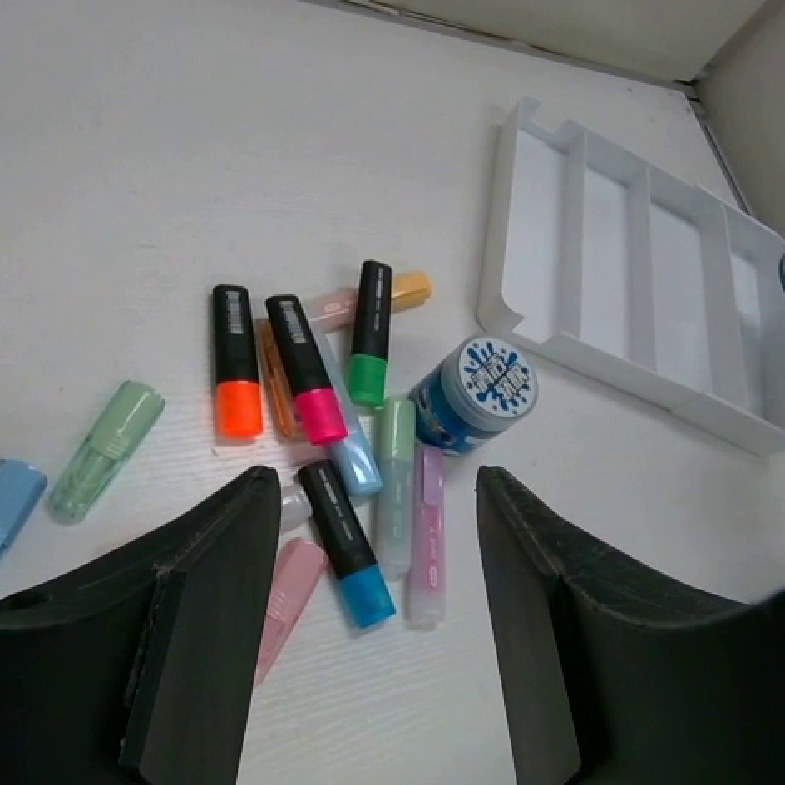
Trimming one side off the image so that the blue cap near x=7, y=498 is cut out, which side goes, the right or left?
left

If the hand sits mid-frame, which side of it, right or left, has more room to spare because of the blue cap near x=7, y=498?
right

